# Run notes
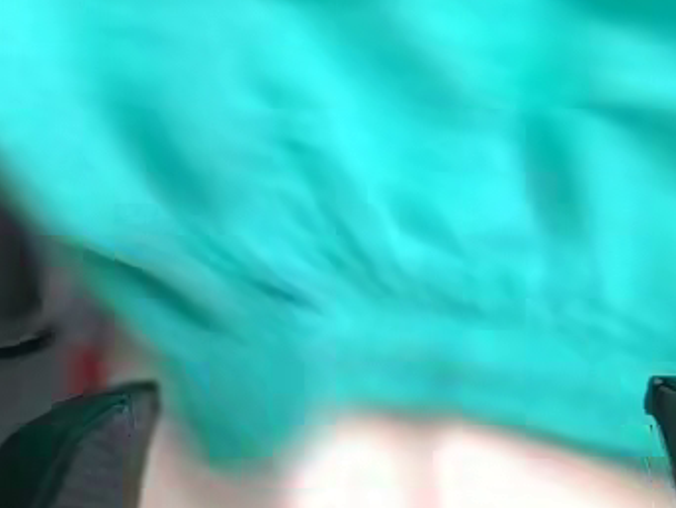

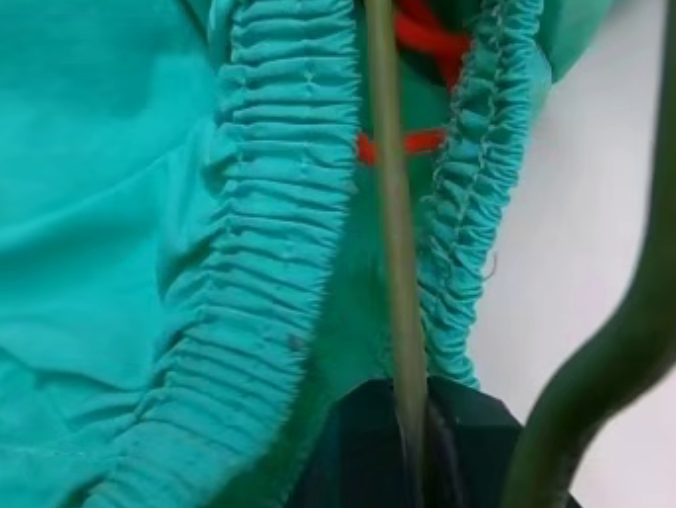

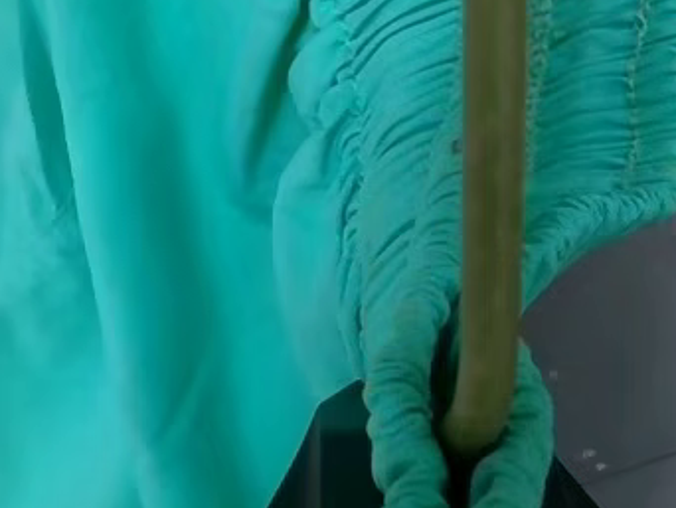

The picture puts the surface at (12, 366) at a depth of 21.0 cm.
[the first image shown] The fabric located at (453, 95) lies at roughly 17.1 cm from the camera.
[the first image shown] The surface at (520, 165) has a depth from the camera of 17.4 cm.
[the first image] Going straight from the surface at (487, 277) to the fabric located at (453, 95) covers 4.0 cm.
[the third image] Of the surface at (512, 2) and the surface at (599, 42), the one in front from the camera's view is the surface at (512, 2).
